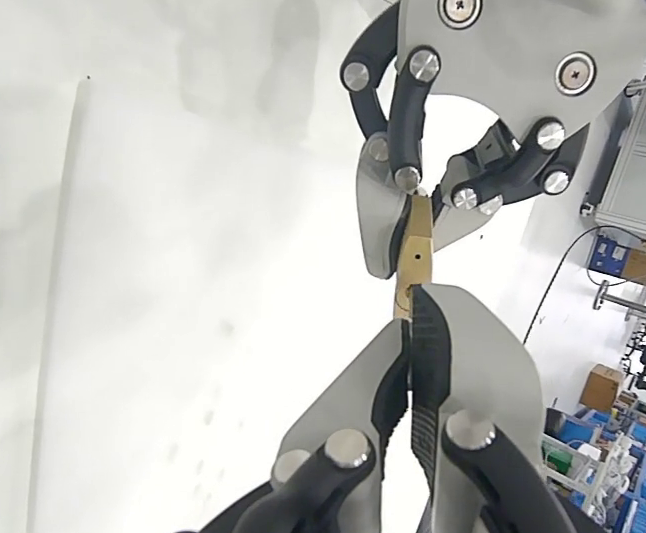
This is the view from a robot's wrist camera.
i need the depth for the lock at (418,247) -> Roughly 6.2 inches.
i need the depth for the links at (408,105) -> Roughly 5.6 inches.
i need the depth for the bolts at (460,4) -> Roughly 5.0 inches.
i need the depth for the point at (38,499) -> Roughly 7.7 inches.
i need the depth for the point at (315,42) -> Roughly 8.8 inches.
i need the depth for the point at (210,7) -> Roughly 7.4 inches.
